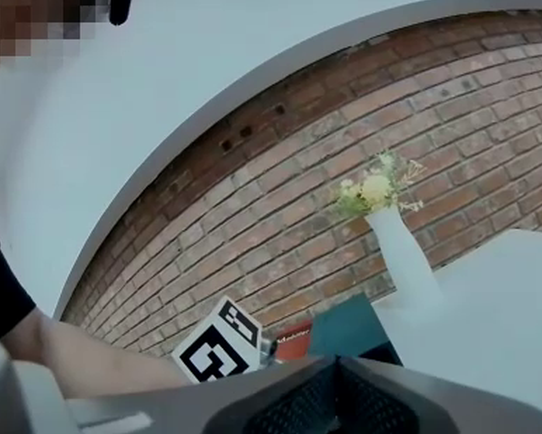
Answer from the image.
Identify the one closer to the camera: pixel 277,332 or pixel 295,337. pixel 295,337
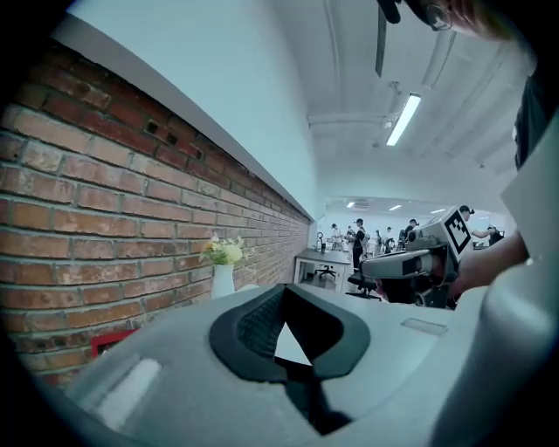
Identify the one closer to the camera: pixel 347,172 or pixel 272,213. pixel 272,213
